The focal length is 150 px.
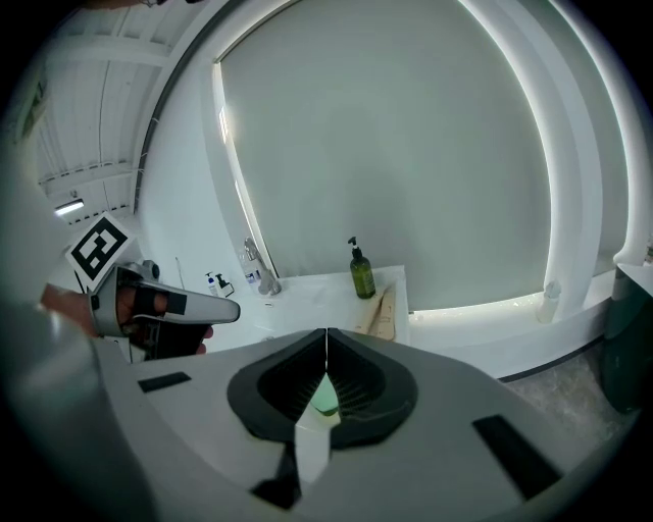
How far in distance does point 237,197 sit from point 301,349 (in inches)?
37.47

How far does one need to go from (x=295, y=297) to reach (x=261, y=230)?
0.53 metres

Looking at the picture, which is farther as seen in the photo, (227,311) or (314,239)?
(314,239)

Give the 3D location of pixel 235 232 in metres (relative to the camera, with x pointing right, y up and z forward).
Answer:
(-0.497, 0.136, 0.759)

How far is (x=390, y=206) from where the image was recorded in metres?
0.58

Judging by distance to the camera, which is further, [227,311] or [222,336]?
[222,336]

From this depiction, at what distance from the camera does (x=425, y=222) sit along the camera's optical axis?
544mm

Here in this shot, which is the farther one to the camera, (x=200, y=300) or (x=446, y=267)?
(x=446, y=267)

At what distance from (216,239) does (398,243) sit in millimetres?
948

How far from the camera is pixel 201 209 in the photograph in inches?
29.69

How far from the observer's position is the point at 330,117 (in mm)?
520

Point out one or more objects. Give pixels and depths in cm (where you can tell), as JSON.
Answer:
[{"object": "dark green pump bottle", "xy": [362, 274], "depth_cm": 41.9}, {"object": "green soap", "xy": [324, 399]}]

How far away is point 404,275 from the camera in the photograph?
0.44m

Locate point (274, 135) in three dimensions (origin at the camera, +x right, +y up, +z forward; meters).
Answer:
(-0.261, 0.617, 0.632)

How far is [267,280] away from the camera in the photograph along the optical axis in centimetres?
58.4

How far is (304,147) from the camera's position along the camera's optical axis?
2.001 ft

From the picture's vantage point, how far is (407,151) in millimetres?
474

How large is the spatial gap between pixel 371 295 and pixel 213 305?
1.296 ft
